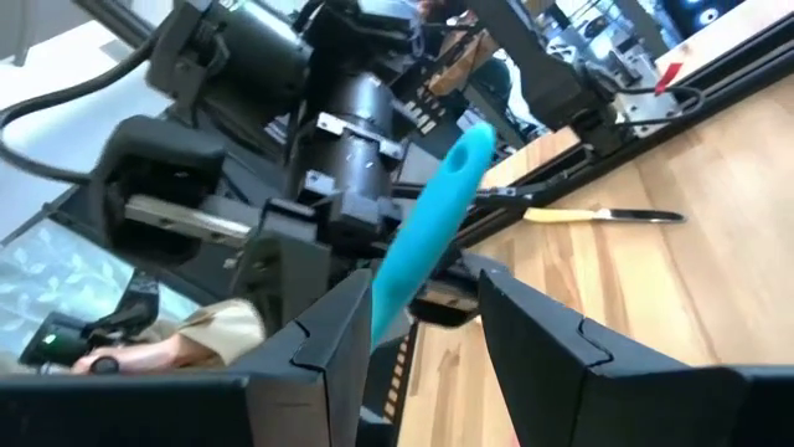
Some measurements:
Determine how far the end effector tips are from the teal handle. Use metres.
0.016 m.
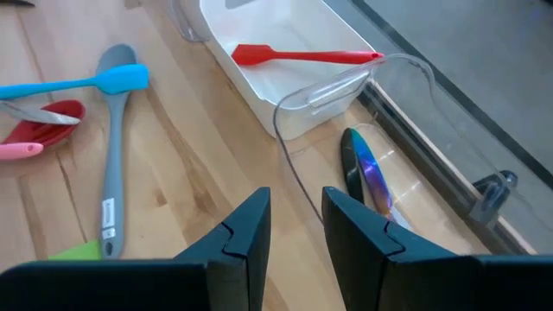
Determine how far the end effector tips are from the red spatula @ (251, 54).
(a) 0.176 m (b) 0.306 m
(b)
